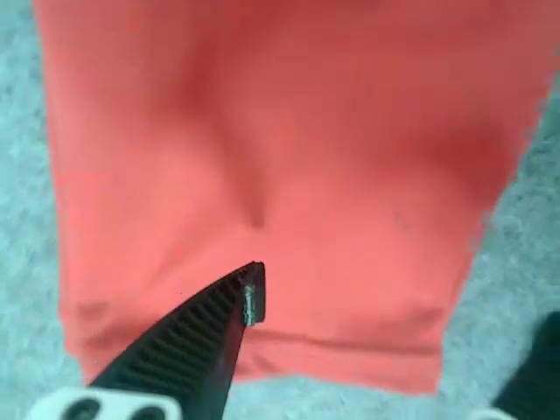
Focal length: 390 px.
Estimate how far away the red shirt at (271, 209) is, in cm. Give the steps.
True size ~ 17.1 cm
Edge pixels: (58, 209), (491, 209)
Size in pixels = 491 - 58 = 433 px
Depth = focal length * true size / size in pixels = 390 * 17.1 / 433 = 15.4 cm
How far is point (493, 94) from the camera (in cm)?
13.6
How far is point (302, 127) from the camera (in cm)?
14.2
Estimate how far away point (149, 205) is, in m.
0.156
